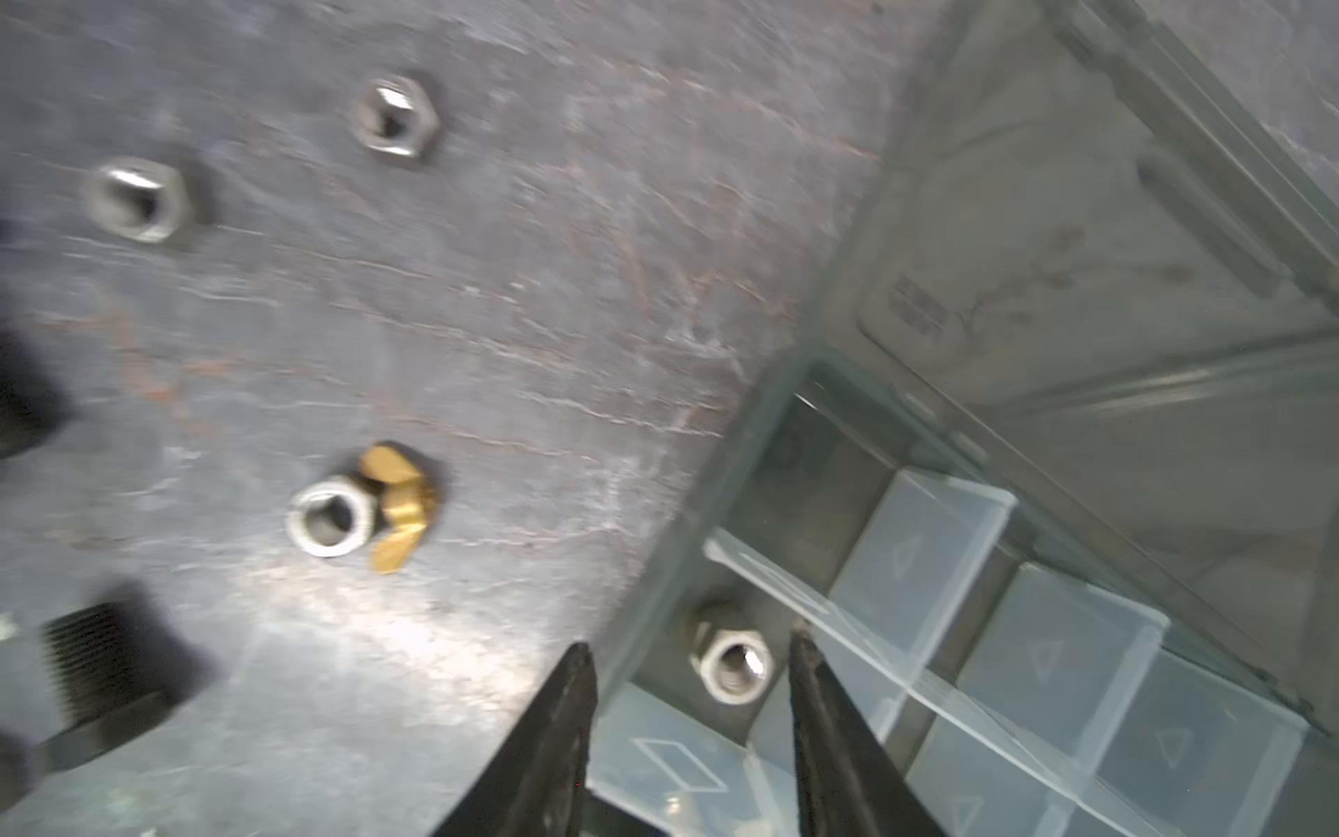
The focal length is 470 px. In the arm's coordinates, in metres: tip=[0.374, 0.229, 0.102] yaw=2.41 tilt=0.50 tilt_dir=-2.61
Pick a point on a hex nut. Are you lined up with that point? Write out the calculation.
Hex nut: pixel (332, 510)
Spot straight below the gripper: (653, 550)
Error right in the picture ≈ -0.114 m
Error up in the picture ≈ 0.017 m
Picture right, in the arm's axes = (cos(yaw), sin(yaw)) = (cos(2.41), sin(2.41)) = (-0.744, 0.668)
Picture up, in the arm's axes = (-sin(yaw), cos(yaw)) = (-0.668, -0.744)
Move = error right · picture right + error up · picture up = -0.114 · (-0.744, 0.668) + 0.017 · (-0.668, -0.744) = (0.073, -0.089) m
Target = tip + move = (0.374, 0.229) + (0.073, -0.089) = (0.447, 0.140) m
Distance to move = √(0.073² + (-0.089)²) = 0.115 m
Lined up (within 0.02 m)? 0.115 ≥ 0.02, so no
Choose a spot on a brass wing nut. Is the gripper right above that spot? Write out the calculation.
Brass wing nut: pixel (406, 498)
Spot straight below the gripper: (653, 550)
Error right in the picture ≈ -0.085 m
Error up in the picture ≈ 0.023 m
Picture right, in the arm's axes = (cos(yaw), sin(yaw)) = (cos(2.41), sin(2.41)) = (-0.744, 0.668)
Picture up, in the arm's axes = (-sin(yaw), cos(yaw)) = (-0.668, -0.744)
Move = error right · picture right + error up · picture up = -0.085 · (-0.744, 0.668) + 0.023 · (-0.668, -0.744) = (0.048, -0.074) m
Target = tip + move = (0.374, 0.229) + (0.048, -0.074) = (0.422, 0.155) m
Distance to move = √(0.048² + (-0.074)²) = 0.088 m
Lined up (within 0.02 m)? 0.088 ≥ 0.02, so no
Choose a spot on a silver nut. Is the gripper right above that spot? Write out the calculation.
Silver nut: pixel (137, 199)
Spot straight below the gripper: (653, 550)
Error right in the picture ≈ -0.172 m
Error up in the picture ≈ 0.113 m
Picture right, in the arm's axes = (cos(yaw), sin(yaw)) = (cos(2.41), sin(2.41)) = (-0.744, 0.668)
Picture up, in the arm's axes = (-sin(yaw), cos(yaw)) = (-0.668, -0.744)
Move = error right · picture right + error up · picture up = -0.172 · (-0.744, 0.668) + 0.113 · (-0.668, -0.744) = (0.052, -0.199) m
Target = tip + move = (0.374, 0.229) + (0.052, -0.199) = (0.426, 0.030) m
Distance to move = √(0.052² + (-0.199)²) = 0.206 m
Lined up (within 0.02 m)? 0.206 ≥ 0.02, so no
